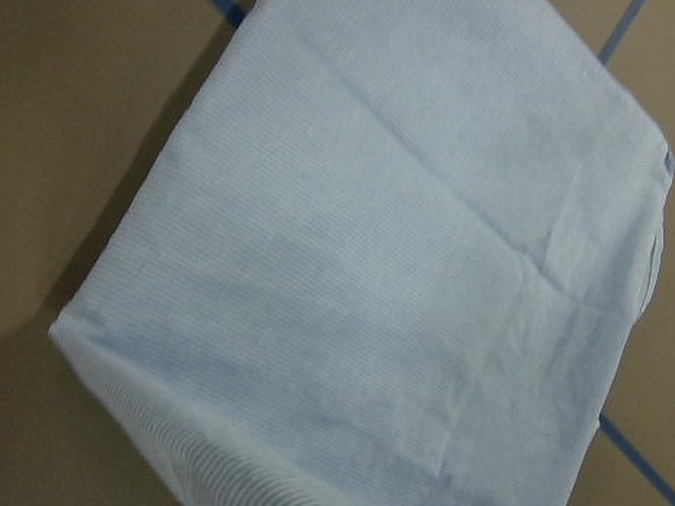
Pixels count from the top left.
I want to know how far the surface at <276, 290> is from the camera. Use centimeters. Depth: 35.3 centimeters.
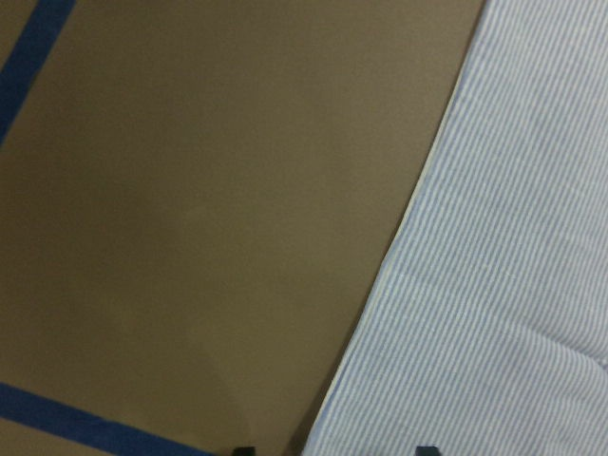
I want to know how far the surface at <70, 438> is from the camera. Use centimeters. Depth: 13.7 centimeters.
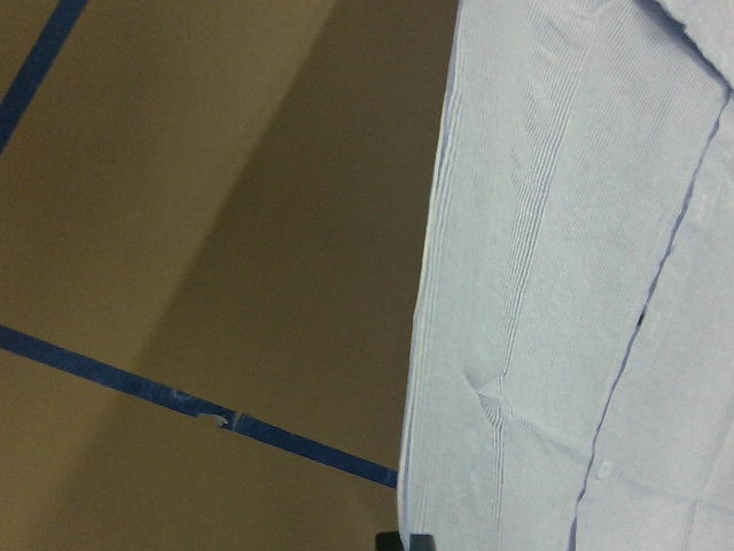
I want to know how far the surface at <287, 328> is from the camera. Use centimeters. Depth: 28.1 centimeters.
